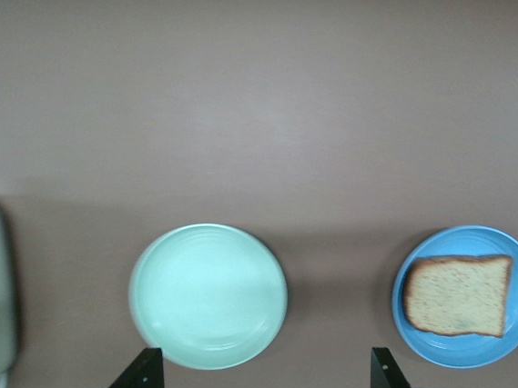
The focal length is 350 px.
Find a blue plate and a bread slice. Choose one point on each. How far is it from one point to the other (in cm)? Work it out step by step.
Blue plate: pixel (464, 350), depth ~ 48.7 cm
Bread slice: pixel (454, 294), depth ~ 46.3 cm
Gap in the image plane ~ 8.6 cm
Depth gap = 48.7 - 46.3 = 2.4 cm
Distance = sqrt(gap in the image plane**2 + depth gap**2) = sqrt(8.6**2 + 2.4**2) = 8.9 cm
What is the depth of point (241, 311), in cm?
48.1
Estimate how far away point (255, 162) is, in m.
0.458
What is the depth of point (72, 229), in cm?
46.5
